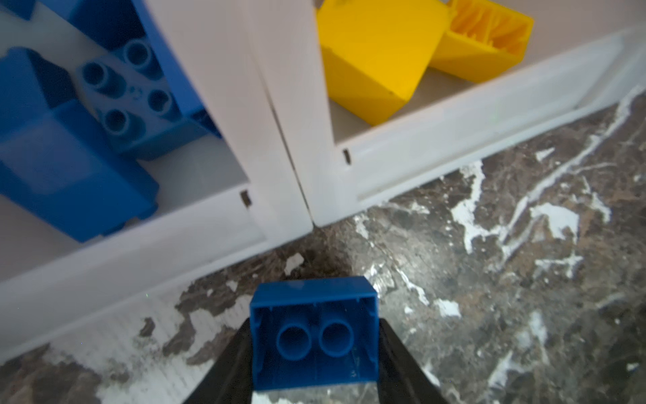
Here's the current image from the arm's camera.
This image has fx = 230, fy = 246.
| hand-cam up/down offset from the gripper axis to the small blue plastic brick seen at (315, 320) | up 0.004 m |
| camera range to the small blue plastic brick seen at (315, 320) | 0.094 m |
